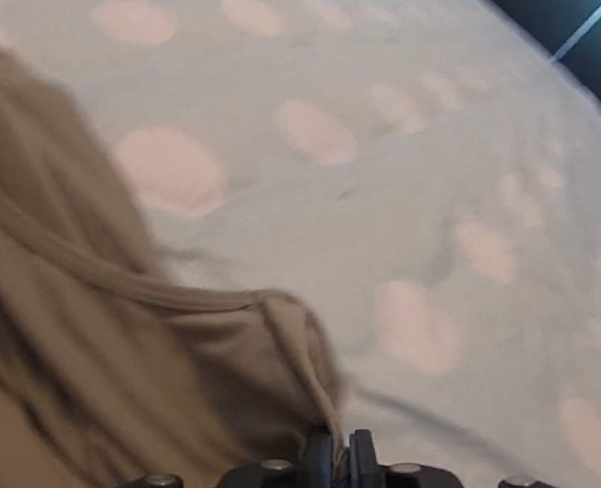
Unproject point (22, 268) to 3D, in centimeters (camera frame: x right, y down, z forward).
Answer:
(-9.7, 0.6, 16.6)

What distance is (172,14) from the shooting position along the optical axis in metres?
0.438

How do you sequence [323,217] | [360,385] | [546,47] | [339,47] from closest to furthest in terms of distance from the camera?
[360,385] < [323,217] < [339,47] < [546,47]

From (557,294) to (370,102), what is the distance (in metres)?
0.258

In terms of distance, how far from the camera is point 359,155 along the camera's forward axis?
0.429 meters

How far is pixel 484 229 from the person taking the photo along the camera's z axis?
0.456 meters

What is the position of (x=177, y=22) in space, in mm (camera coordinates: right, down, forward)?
(-110, -197, 431)

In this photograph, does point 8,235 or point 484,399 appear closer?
point 8,235

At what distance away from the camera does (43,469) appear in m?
0.146

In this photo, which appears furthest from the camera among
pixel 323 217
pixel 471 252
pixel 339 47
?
pixel 339 47

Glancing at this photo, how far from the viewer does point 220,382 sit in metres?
0.169

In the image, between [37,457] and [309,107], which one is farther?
[309,107]

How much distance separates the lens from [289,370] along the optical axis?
0.164 metres

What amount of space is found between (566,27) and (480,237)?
6.732 feet

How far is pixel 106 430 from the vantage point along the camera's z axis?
0.156m

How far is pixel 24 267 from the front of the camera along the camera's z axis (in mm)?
167

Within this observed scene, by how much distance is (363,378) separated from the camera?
278 millimetres

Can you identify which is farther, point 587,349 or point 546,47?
point 546,47

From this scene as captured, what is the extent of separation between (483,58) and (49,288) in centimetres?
88.9

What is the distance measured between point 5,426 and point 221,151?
235 millimetres

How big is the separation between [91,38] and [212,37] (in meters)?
0.118

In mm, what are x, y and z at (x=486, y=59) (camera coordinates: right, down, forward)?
(327, -346, 880)

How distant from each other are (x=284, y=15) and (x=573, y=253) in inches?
16.30
